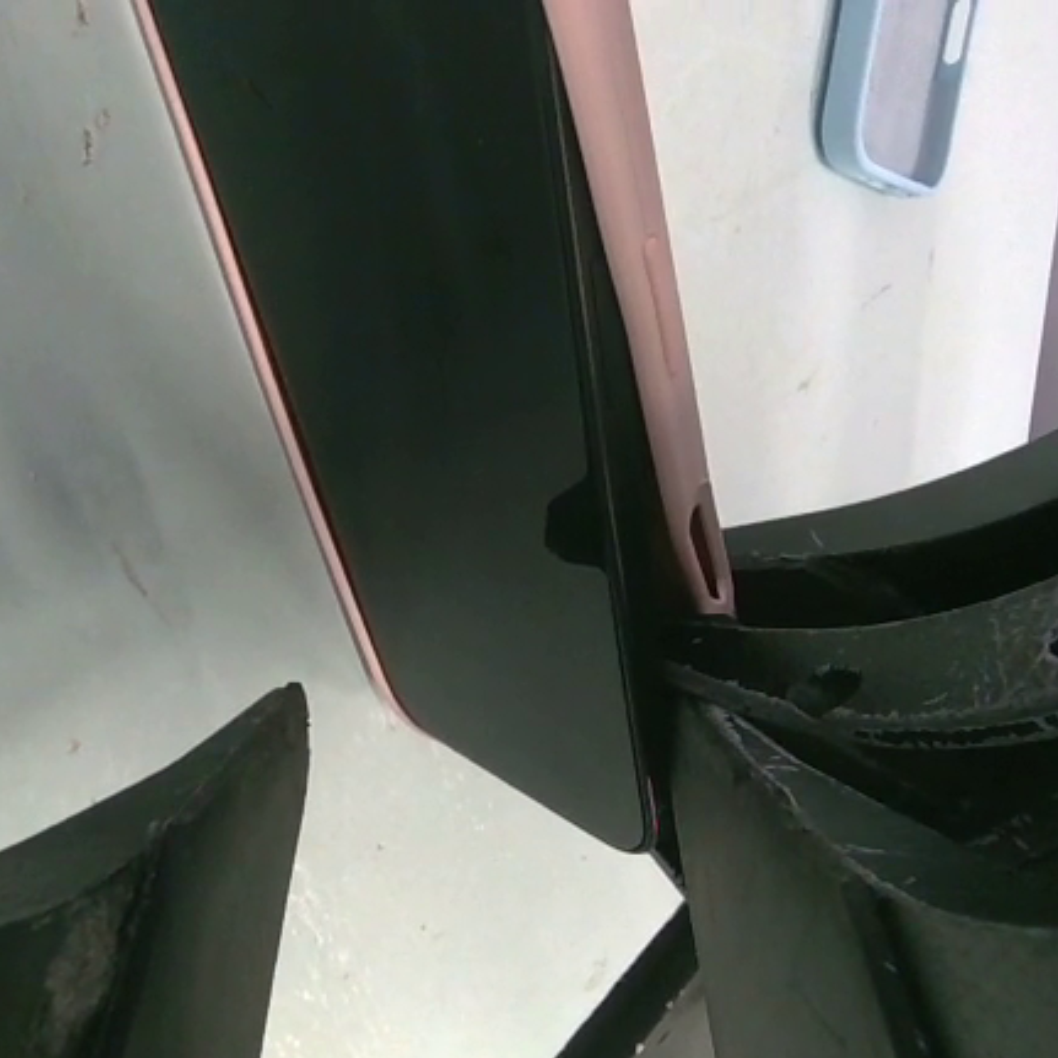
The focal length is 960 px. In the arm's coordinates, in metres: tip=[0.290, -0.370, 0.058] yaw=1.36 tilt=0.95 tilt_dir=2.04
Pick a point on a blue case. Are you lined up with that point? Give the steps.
Blue case: pixel (899, 50)
Going straight down, the gripper lands at: (290, 631)
Error right in the picture ≈ 0.231 m
Error up in the picture ≈ 0.126 m
Picture right, in the arm's axes = (cos(yaw), sin(yaw)) = (cos(1.36), sin(1.36)) = (0.209, 0.978)
Picture up, in the arm's axes = (-sin(yaw), cos(yaw)) = (-0.978, 0.209)
Move = error right · picture right + error up · picture up = 0.231 · (0.209, 0.978) + 0.126 · (-0.978, 0.209) = (-0.075, 0.252) m
Goal = tip + move = (0.290, -0.370) + (-0.075, 0.252) = (0.215, -0.118) m
Distance to move = √((-0.075)² + 0.252²) = 0.263 m
Lined up (within 0.02 m)? 0.263 ≥ 0.02, so no
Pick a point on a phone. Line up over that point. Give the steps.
Phone: pixel (430, 197)
Going straight down, the gripper lands at: (290, 631)
Error right in the picture ≈ -0.009 m (measured parallel to the ground, though from here the point appears right of the landing spot)
Error up in the picture ≈ 0.074 m
Picture right, in the arm's axes = (cos(yaw), sin(yaw)) = (cos(1.36), sin(1.36)) = (0.209, 0.978)
Picture up, in the arm's axes = (-sin(yaw), cos(yaw)) = (-0.978, 0.209)
Move = error right · picture right + error up · picture up = -0.009 · (0.209, 0.978) + 0.074 · (-0.978, 0.209) = (-0.074, 0.007) m
Goal = tip + move = (0.290, -0.370) + (-0.074, 0.007) = (0.216, -0.363) m
Distance to move = √((-0.074)² + 0.007²) = 0.074 m
Lined up before moving (within 0.02 m)? 0.074 ≥ 0.02, so no
